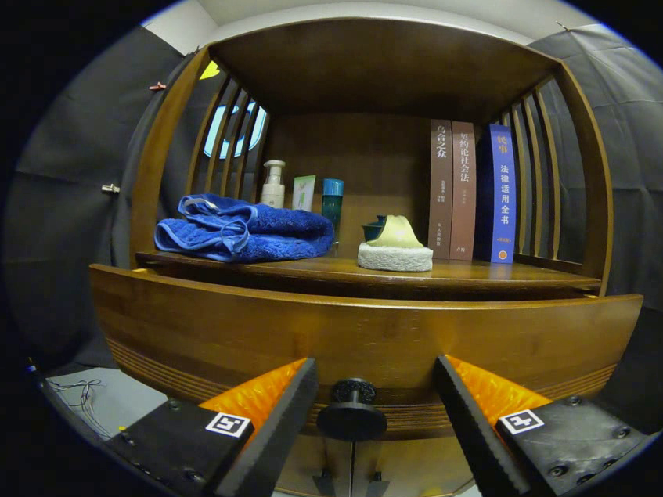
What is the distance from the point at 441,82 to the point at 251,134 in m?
0.389

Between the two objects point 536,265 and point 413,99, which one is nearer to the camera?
point 536,265

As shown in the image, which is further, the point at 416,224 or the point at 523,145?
the point at 416,224

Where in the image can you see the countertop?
(479, 275)

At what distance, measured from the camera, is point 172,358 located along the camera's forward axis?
151mm

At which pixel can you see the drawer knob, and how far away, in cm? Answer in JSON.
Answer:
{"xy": [352, 413], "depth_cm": 9.8}

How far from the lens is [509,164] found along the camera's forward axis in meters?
0.317

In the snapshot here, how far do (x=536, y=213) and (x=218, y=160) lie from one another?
0.527m

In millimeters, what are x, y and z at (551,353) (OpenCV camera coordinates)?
(148, 83, 113)

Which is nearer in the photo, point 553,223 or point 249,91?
point 553,223

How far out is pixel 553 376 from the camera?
111mm

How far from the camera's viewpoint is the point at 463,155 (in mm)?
349

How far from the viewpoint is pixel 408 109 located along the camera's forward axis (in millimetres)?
489

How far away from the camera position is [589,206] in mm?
179

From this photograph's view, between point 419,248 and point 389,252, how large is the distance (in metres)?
0.034

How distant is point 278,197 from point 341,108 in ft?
0.962

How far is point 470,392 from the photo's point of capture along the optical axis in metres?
0.083

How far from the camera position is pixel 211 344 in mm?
145

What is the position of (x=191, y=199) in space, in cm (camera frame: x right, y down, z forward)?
(-17.8, -7.1, 28.2)
